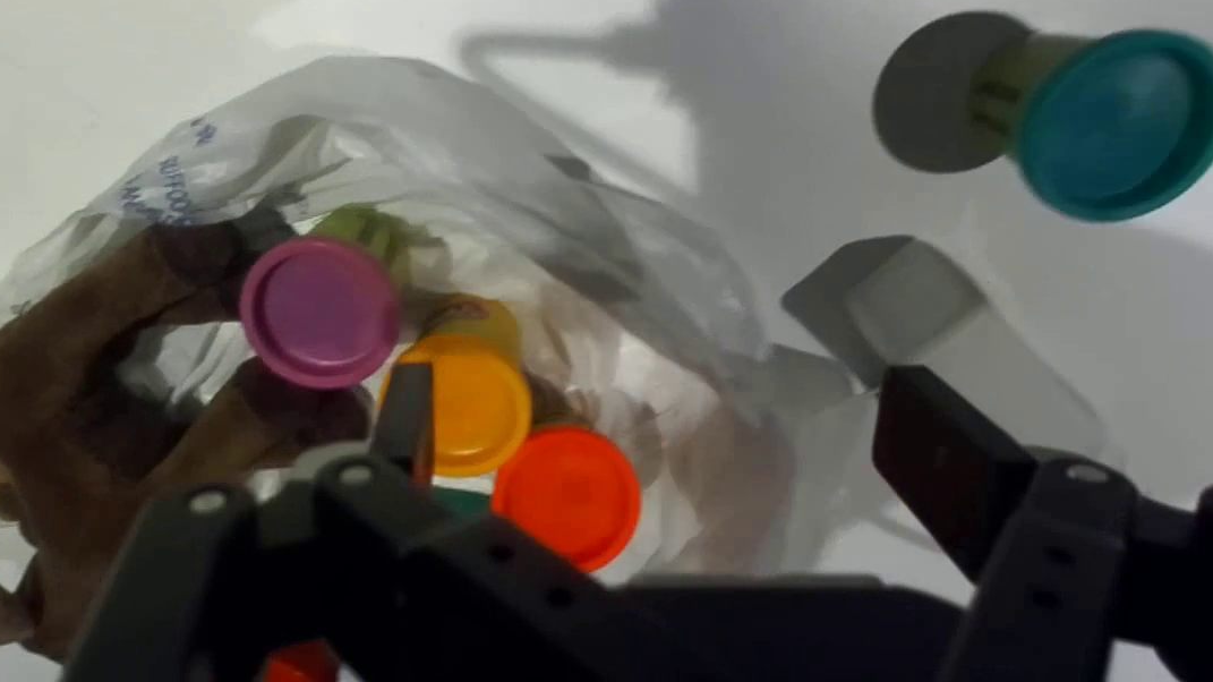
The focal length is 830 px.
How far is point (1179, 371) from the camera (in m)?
0.313
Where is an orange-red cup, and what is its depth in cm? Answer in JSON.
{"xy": [570, 497], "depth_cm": 28.6}
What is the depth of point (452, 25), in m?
0.276
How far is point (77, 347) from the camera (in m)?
0.273
